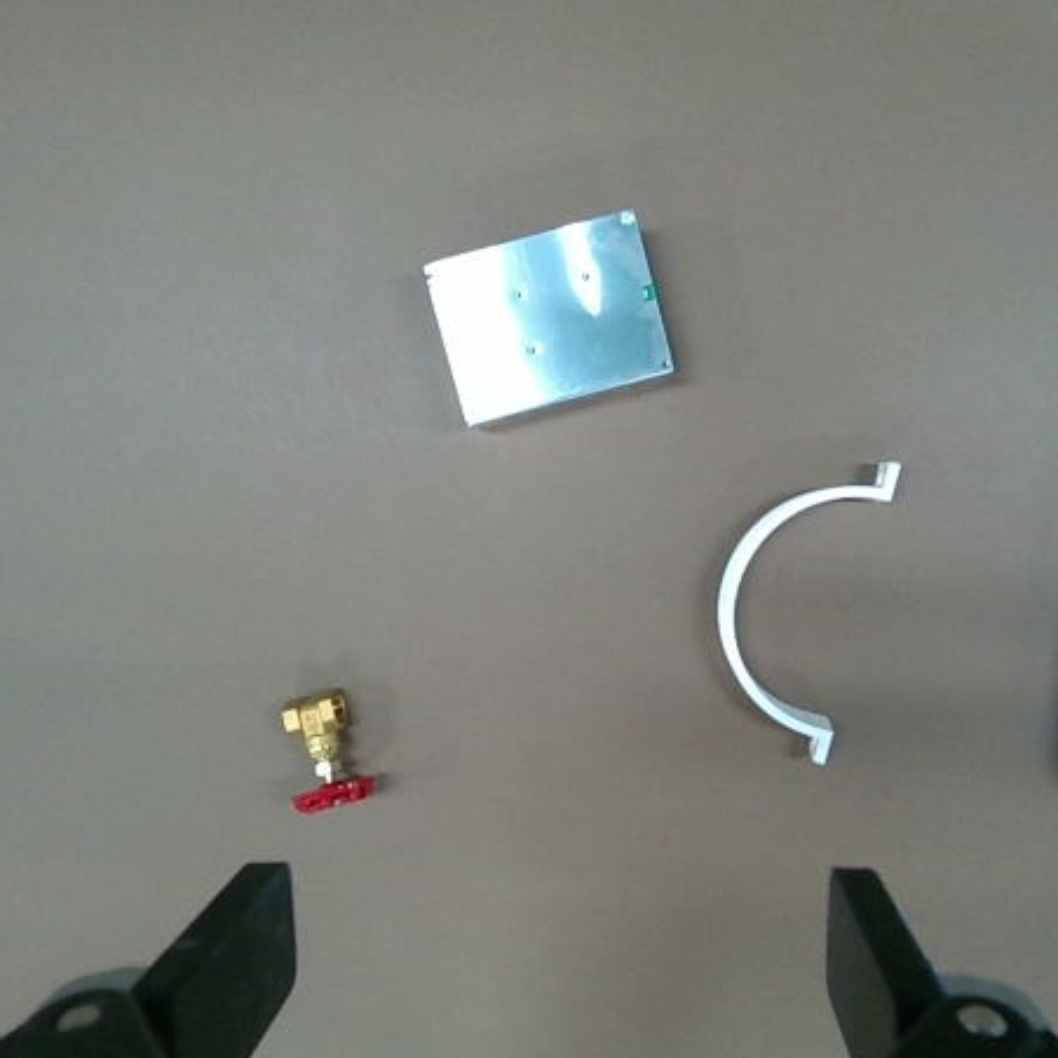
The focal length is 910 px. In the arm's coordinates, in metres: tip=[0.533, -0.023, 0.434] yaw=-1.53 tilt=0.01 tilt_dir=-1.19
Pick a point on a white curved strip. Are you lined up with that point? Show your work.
White curved strip: pixel (801, 721)
Where the gripper would land: (595, 611)
Error right in the image ≈ 0.131 m
Error up in the image ≈ -0.071 m
Image right, in the arm's axes = (cos(yaw), sin(yaw)) = (cos(-1.53), sin(-1.53)) = (0.041, -0.999)
Image up, in the arm's axes = (-sin(yaw), cos(yaw)) = (0.999, 0.041)
Move = error right × image right + error up × image up = 0.131 × (0.041, -0.999) + (-0.071) × (0.999, 0.041) = (-0.066, -0.134) m
Target = tip + move = (0.533, -0.023) + (-0.066, -0.134) = (0.467, -0.157) m
Length of the move = √((-0.066)² + (-0.134)²) = 0.149 m
Lined up (within 0.02 m)? 0.149 ≥ 0.02, so no
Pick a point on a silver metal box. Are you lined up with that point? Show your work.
Silver metal box: pixel (550, 317)
Where the gripper would land: (595, 611)
Error right in the image ≈ -0.022 m
Error up in the image ≈ 0.183 m
Image right, in the arm's axes = (cos(yaw), sin(yaw)) = (cos(-1.53), sin(-1.53)) = (0.041, -0.999)
Image up, in the arm's axes = (-sin(yaw), cos(yaw)) = (0.999, 0.041)
Move = error right × image right + error up × image up = -0.022 × (0.041, -0.999) + 0.183 × (0.999, 0.041) = (0.182, 0.029) m
Target = tip + move = (0.533, -0.023) + (0.182, 0.029) = (0.715, 0.006) m
Length of the move = √(0.182² + 0.029²) = 0.184 m
Lined up (within 0.02 m)? 0.184 ≥ 0.02, so no
